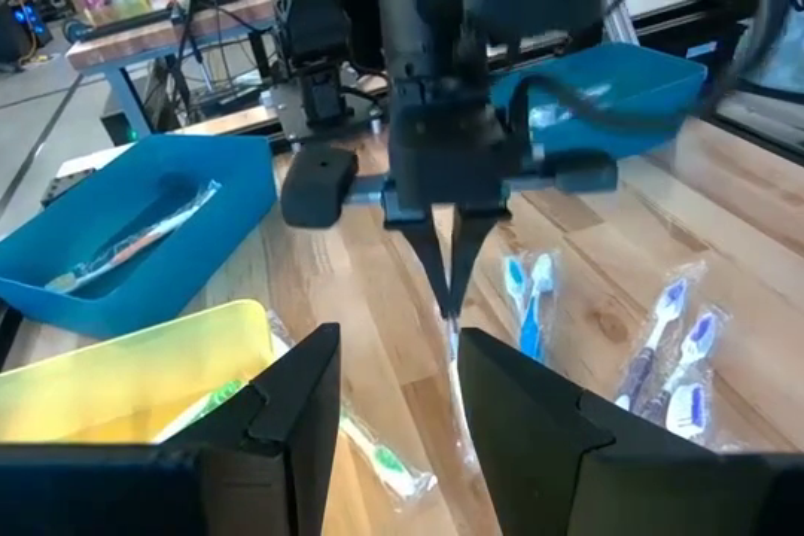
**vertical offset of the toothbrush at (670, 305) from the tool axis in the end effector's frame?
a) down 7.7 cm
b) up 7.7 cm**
a)

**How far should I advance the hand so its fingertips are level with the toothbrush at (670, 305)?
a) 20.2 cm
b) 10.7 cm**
a)

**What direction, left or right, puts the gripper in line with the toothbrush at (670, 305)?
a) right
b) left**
a)

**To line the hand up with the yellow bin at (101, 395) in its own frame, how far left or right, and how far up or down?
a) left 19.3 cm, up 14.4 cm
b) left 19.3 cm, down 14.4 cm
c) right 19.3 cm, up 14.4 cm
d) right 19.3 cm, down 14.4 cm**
b)

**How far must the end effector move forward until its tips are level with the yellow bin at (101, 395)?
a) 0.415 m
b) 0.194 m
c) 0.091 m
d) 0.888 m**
b)

